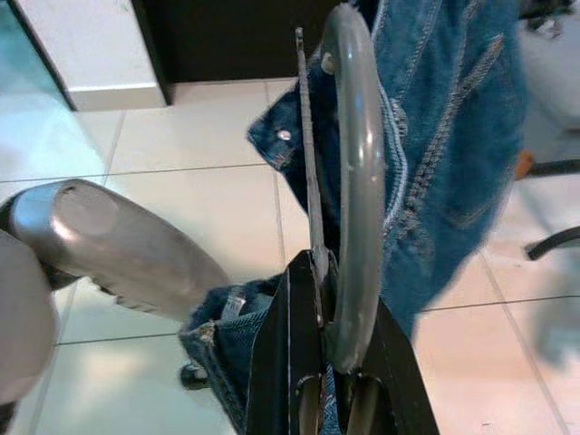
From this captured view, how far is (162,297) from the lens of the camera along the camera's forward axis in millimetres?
387

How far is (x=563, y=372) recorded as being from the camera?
0.82 metres

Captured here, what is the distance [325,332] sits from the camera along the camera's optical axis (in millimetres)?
72

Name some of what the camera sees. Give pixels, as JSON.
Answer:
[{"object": "hanger", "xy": [353, 172]}]

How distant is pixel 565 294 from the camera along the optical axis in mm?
894

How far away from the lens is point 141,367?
0.83 meters

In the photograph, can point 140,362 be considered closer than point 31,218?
No

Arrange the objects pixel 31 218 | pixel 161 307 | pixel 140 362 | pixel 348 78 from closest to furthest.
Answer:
pixel 348 78 < pixel 31 218 < pixel 161 307 < pixel 140 362

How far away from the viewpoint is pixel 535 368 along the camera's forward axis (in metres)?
0.82

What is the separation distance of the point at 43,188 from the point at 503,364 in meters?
0.93

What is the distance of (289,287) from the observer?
0.08 meters

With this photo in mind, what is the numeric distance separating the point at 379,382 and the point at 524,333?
3.212 ft

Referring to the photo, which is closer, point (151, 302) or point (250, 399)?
point (250, 399)

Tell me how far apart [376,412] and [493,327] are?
3.112 ft

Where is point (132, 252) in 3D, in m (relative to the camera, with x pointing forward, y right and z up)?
(0.335, -0.142, -0.033)

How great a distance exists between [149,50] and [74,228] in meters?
1.07

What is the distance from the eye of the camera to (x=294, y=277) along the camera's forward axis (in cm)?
8.5

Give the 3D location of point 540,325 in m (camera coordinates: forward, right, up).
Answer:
(0.862, 0.579, -0.254)
